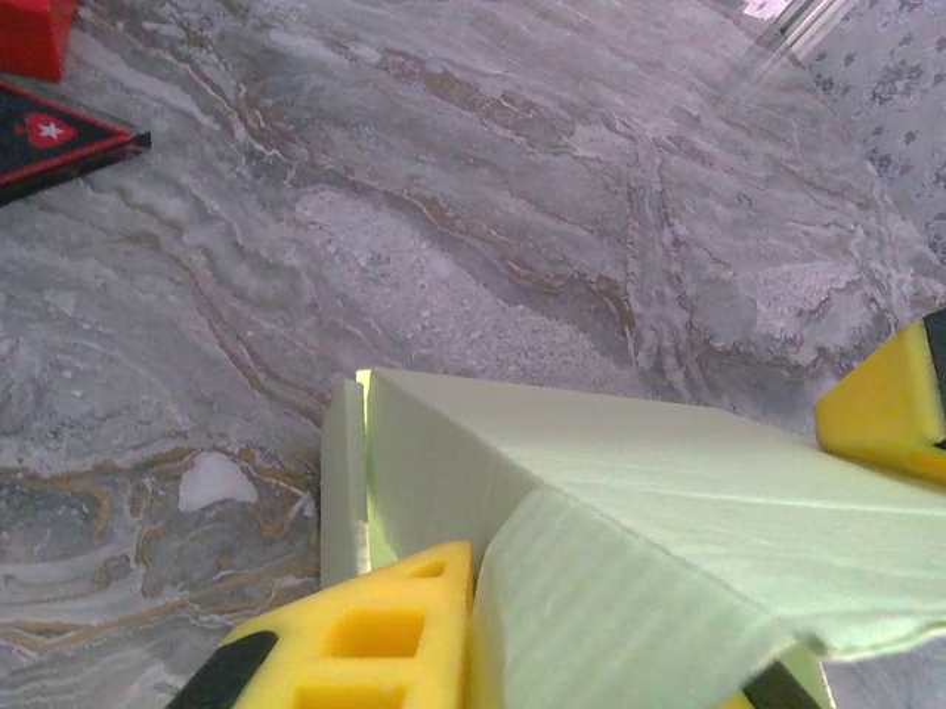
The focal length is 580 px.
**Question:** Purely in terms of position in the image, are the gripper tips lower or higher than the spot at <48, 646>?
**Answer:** higher

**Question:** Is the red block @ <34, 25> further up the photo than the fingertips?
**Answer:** yes

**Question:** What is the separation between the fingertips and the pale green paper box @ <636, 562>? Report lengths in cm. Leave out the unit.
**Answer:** 4.3

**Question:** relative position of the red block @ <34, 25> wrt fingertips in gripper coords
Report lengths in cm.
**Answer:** left: 15.6, up: 8.9 and forward: 15.6

